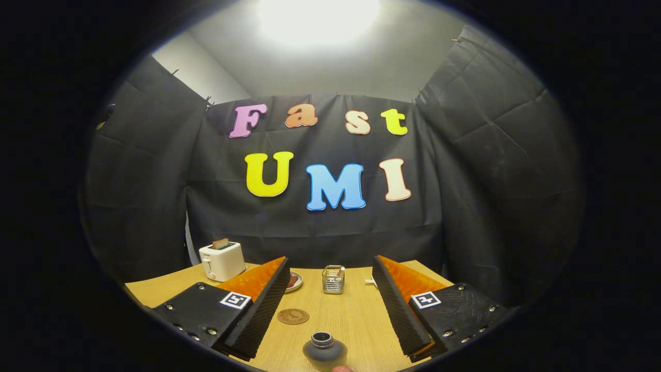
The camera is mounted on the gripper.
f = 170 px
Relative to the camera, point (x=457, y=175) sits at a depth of 68.7 centimetres.
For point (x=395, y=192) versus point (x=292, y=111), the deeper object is point (x=292, y=111).
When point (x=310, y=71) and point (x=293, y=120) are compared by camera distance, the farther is point (x=310, y=71).
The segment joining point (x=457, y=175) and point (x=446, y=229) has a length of 32.1 centimetres.
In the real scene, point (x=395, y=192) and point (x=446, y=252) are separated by 48.1 centimetres, point to point.
